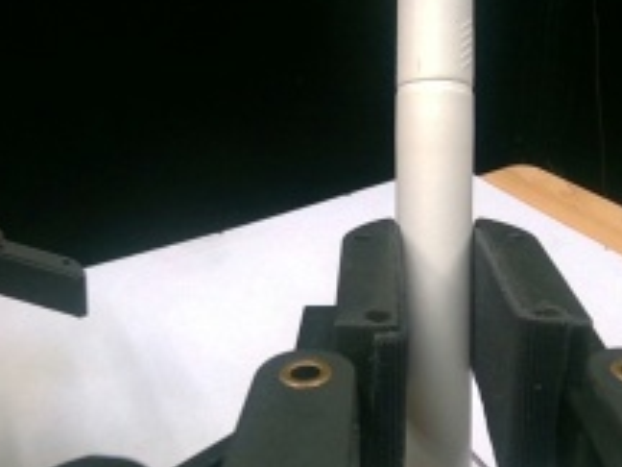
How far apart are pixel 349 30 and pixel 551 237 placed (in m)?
0.472

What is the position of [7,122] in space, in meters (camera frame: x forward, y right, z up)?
(0.671, -0.310, 0.114)

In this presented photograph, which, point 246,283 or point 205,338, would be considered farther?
point 246,283

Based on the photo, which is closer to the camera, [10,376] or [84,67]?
[10,376]

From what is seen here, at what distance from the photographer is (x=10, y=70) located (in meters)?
0.656

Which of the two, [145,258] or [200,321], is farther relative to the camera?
[145,258]

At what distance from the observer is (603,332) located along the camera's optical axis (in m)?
0.387

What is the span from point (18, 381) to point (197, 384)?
0.356 ft

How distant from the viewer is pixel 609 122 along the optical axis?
1.415 m

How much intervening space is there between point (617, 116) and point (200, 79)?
1091 mm

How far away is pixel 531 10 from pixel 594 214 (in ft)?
2.413

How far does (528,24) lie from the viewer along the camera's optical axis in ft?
3.809

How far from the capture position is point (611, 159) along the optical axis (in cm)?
146.8

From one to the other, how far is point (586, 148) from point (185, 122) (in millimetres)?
1004

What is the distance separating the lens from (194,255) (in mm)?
511

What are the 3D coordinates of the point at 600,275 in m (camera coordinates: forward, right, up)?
(0.443, 0.213, -0.031)

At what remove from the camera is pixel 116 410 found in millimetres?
364

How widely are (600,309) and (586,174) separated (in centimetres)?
112.8

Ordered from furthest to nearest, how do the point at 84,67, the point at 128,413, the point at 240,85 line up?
the point at 240,85 → the point at 84,67 → the point at 128,413

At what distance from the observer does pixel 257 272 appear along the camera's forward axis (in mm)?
484

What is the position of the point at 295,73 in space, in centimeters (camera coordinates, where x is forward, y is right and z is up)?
(82.5, -1.9, 20.9)

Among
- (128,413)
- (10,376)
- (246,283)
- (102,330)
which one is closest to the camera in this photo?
(128,413)

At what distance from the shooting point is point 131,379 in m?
0.387
